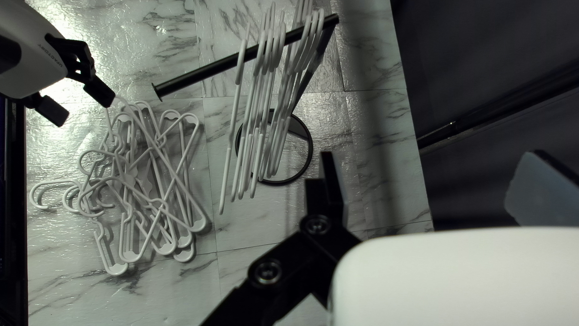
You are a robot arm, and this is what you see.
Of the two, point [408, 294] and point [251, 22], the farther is point [251, 22].
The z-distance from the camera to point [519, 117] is sixty-one centimetres.
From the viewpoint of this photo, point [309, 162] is sixty-seven centimetres away.
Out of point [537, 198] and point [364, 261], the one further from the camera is point [537, 198].
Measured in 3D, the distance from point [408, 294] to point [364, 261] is one centimetre.
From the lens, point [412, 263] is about seven centimetres away.
